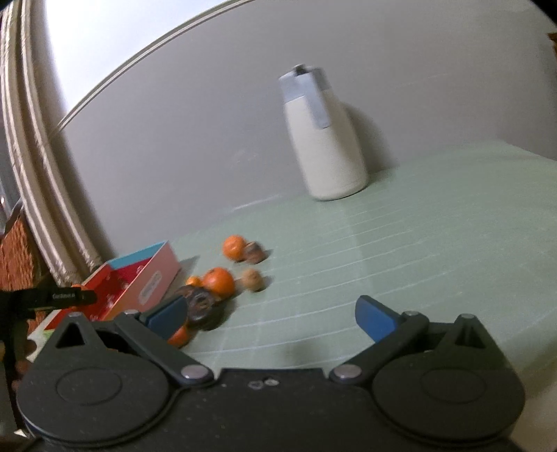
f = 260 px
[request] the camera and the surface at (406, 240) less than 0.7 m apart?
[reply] yes
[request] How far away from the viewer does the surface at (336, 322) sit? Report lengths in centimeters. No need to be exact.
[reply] 21 cm
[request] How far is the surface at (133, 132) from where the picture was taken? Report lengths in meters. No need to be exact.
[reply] 0.64 m
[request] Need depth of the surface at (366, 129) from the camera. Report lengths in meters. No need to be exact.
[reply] 0.55 m
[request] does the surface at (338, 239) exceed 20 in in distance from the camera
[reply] no
